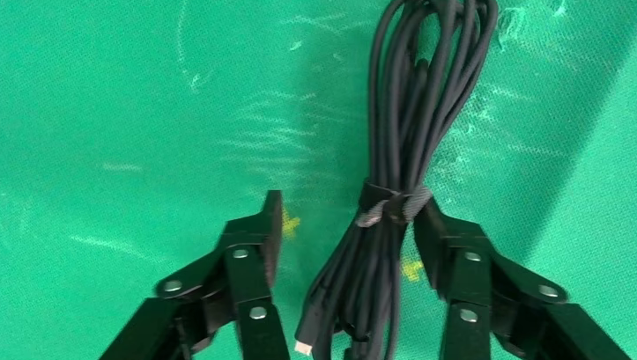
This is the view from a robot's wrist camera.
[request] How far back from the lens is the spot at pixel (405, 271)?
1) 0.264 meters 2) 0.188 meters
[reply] 2)
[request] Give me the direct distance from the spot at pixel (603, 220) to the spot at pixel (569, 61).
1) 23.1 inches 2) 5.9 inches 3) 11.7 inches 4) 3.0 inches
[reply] 4)
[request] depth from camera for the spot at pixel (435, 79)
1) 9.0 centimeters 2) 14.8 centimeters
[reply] 2)
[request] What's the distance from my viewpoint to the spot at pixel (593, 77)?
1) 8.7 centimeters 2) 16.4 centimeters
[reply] 2)
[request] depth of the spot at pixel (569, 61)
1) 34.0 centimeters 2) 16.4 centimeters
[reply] 2)
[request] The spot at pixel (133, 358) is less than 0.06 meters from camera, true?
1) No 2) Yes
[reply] 1)
